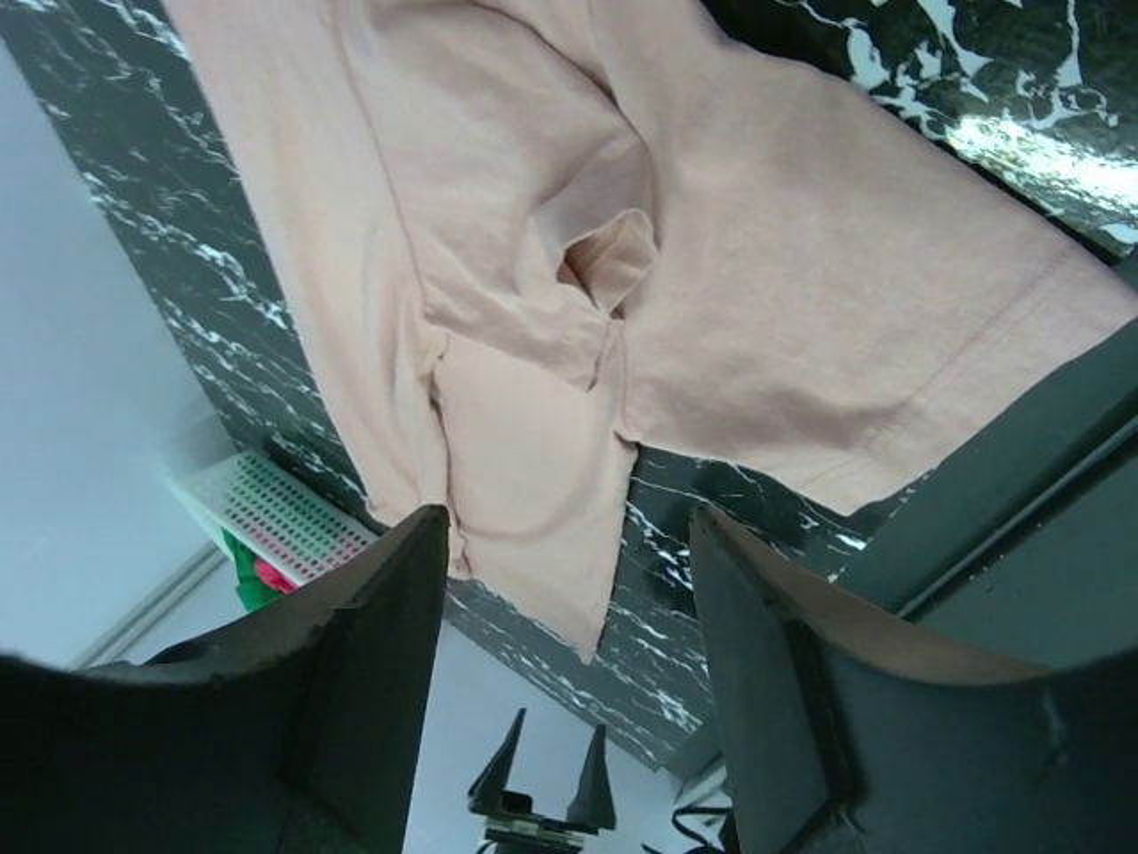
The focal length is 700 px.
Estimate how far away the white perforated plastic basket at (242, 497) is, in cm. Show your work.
True size ≈ 9.9 cm
Opposite edges: (250, 547), (296, 481)
Size in the image = sqrt((296 - 250)^2 + (547 - 481)^2) = 80 px
Depth = focal length * true size / size in the image = 700 * 9.9 / 80 = 86.6 cm
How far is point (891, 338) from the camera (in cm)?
25.2
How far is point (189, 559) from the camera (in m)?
1.000
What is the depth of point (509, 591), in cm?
69.0
